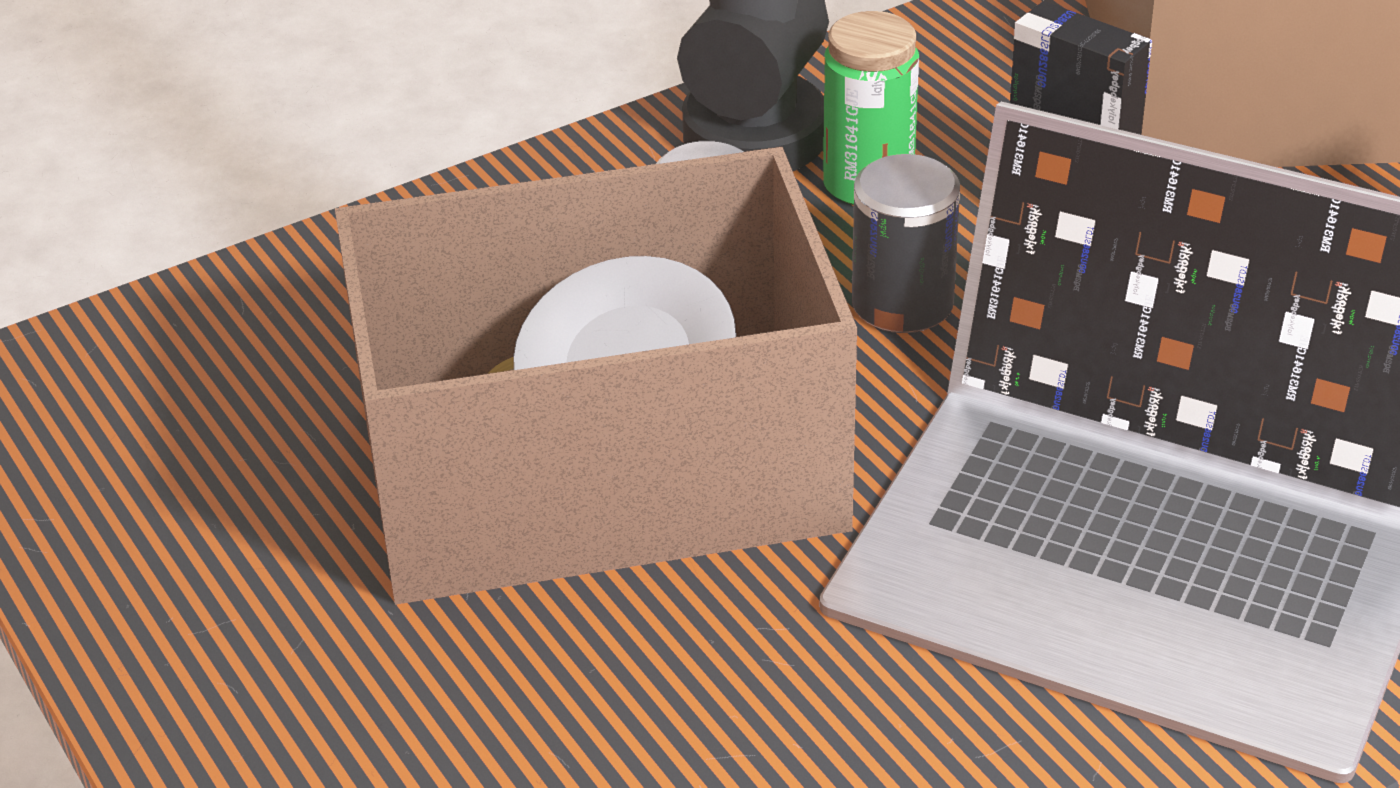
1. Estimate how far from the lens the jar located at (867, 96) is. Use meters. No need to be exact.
1.8
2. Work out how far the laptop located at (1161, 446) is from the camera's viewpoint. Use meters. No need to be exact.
1.6
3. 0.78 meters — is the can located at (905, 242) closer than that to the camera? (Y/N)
N
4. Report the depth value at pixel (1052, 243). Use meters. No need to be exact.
1.6
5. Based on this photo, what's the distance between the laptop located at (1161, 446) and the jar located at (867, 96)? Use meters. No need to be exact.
0.4
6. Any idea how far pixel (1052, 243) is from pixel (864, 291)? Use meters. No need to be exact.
0.2
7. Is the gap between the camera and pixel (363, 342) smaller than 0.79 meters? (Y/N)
N
